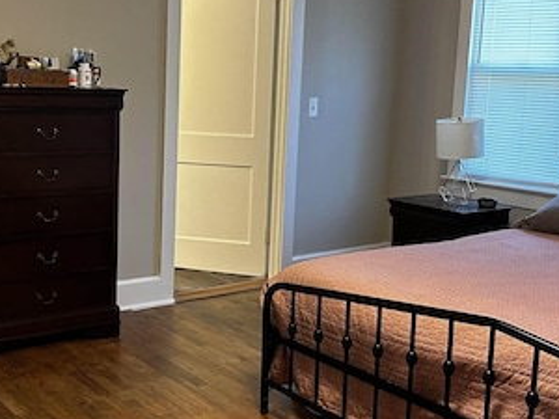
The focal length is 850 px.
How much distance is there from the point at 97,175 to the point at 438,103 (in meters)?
2.46

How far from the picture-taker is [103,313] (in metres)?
4.14

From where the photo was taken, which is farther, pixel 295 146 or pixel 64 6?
pixel 295 146

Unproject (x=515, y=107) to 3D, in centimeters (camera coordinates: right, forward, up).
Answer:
(136, 509, 60)

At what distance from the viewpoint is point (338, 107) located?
18.0 feet

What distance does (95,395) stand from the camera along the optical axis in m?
3.44

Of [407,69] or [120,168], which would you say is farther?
[407,69]

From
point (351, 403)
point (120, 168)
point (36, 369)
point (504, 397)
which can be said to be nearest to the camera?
point (504, 397)

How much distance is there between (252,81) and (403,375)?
2848 millimetres

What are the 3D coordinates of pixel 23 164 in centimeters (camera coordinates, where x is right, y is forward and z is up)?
(-117, 377, 20)

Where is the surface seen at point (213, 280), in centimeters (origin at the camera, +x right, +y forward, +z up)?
(-43, 539, -45)

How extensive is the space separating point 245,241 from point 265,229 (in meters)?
0.17

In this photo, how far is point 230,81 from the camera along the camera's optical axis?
5332mm

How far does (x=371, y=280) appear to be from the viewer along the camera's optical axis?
3121 mm

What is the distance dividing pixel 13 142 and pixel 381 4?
2.82 metres

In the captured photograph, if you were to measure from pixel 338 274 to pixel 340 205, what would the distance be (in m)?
2.49

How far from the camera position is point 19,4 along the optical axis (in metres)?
4.05

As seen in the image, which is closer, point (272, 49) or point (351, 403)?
point (351, 403)

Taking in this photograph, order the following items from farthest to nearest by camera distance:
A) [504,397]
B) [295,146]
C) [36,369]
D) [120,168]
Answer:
1. [295,146]
2. [120,168]
3. [36,369]
4. [504,397]

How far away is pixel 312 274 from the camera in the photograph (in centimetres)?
324

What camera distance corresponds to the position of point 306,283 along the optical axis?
10.6 feet

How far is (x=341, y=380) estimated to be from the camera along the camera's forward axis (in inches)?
122

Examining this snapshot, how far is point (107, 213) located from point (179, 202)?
1.55 metres
